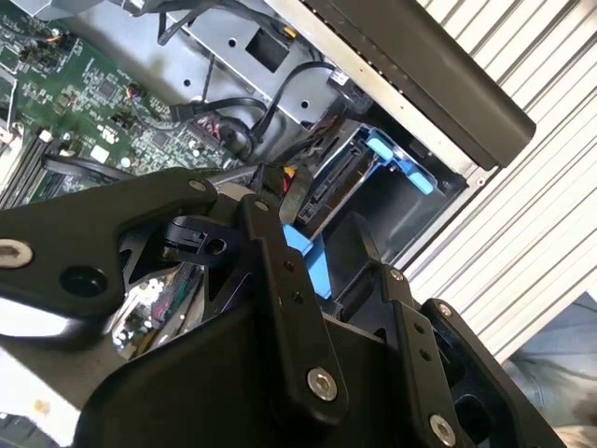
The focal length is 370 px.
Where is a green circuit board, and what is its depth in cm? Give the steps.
Position in the image: (71, 95)
Edge pixels: (71, 151), (126, 74)
Span in the image = √((126 - 71)² + (151 - 74)²) = 95 px
True span ≈ 8.6 cm
Distance = focal length · true span / span in the image = 370 · 8.6 / 95 = 33.5 cm
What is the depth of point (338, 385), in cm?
6.6
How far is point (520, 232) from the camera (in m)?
0.398
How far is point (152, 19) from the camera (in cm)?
31.3
